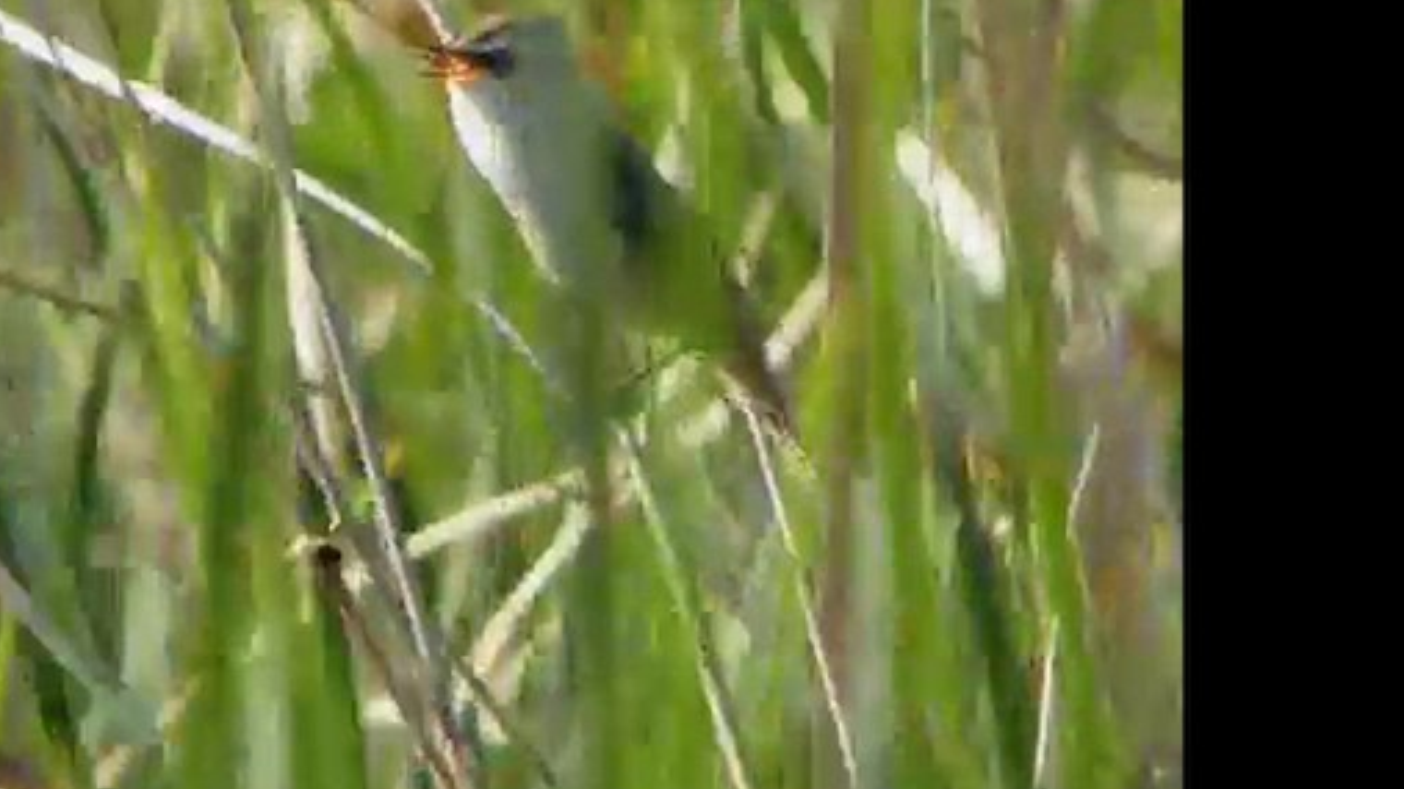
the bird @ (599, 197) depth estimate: 74.6cm.
